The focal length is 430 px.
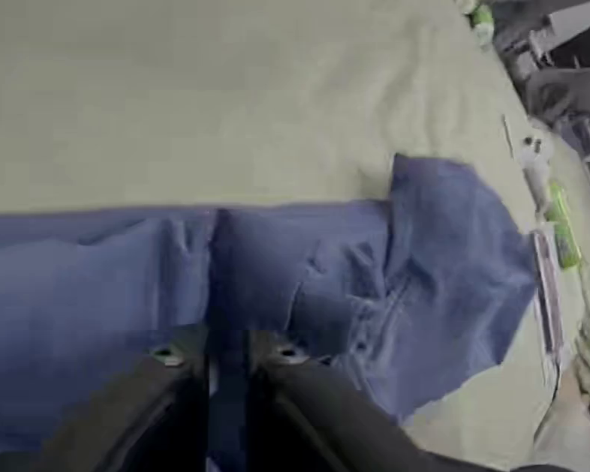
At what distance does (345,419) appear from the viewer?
7.6 centimetres

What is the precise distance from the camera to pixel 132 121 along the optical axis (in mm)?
164

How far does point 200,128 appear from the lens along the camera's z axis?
0.190 m

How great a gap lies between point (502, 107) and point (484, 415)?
525 mm

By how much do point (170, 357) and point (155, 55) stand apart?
5.79 inches

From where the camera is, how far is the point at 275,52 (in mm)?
247

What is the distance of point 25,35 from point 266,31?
0.156 meters

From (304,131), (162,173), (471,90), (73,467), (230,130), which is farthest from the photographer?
(471,90)

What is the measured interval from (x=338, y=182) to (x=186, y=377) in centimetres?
18.7

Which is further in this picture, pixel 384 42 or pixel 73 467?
pixel 384 42

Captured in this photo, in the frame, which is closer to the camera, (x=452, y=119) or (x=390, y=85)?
(x=390, y=85)

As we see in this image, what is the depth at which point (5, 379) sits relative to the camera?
0.337ft

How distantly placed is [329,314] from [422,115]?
0.287 metres

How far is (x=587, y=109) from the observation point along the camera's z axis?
5.369 feet

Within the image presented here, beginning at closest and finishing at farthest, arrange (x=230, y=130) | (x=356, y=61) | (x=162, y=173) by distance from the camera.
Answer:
(x=162, y=173) → (x=230, y=130) → (x=356, y=61)

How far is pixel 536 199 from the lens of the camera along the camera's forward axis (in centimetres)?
63.8

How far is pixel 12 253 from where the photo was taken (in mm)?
114

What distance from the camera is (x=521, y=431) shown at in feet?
1.275

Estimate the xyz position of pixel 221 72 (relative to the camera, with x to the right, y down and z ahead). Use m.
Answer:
(-0.038, -0.085, 0.209)

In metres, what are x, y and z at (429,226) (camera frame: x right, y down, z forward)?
(0.081, -0.003, 0.254)

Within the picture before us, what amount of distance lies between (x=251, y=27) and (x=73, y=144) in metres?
0.147

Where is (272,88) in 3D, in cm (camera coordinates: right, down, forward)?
(-1.2, -8.5, 23.7)

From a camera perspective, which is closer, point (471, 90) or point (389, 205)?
point (389, 205)
